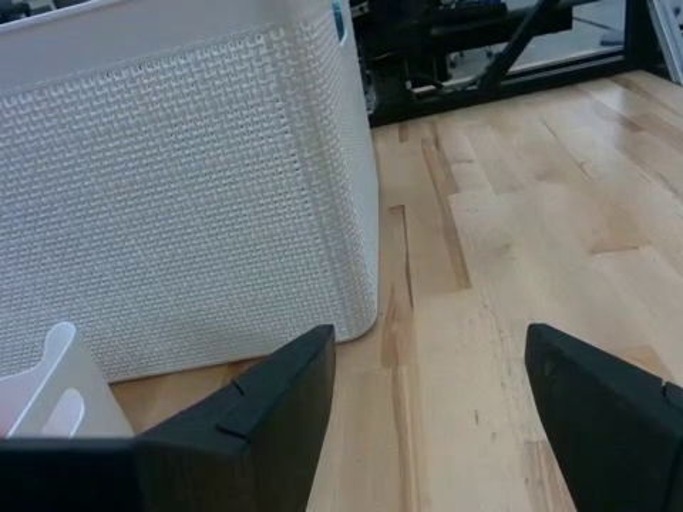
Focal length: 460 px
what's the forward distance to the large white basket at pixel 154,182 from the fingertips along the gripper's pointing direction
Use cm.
The remaining forward travel before the fingers are even with the large white basket at pixel 154,182 is 15.4cm.
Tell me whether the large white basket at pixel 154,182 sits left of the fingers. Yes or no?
Yes.
